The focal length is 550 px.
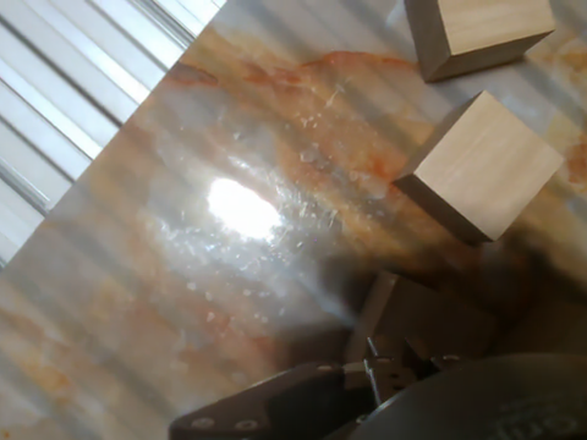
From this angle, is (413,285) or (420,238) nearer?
(413,285)

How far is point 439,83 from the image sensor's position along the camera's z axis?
35.9 centimetres

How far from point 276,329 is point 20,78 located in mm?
227

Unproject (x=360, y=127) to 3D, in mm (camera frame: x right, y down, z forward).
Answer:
(43, -60, 357)

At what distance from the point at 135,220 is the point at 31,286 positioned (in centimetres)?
7.6

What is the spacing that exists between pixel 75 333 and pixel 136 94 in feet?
0.508

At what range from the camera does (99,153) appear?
0.354 meters

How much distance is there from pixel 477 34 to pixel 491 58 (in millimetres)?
34

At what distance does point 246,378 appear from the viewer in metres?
0.351

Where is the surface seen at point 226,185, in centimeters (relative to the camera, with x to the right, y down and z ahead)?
(-4.3, -2.2, 35.4)

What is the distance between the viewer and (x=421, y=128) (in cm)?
35.8

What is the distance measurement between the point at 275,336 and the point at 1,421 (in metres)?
0.176

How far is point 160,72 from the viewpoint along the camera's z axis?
1.169 ft

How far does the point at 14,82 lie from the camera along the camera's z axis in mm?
355

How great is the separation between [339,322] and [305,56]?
0.172 m

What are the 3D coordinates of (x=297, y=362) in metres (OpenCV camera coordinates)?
(0.003, 0.091, 0.352)

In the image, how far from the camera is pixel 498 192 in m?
0.299

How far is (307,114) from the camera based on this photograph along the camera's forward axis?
35.6 cm

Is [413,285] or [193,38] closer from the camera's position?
[413,285]

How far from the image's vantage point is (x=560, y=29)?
0.362 metres
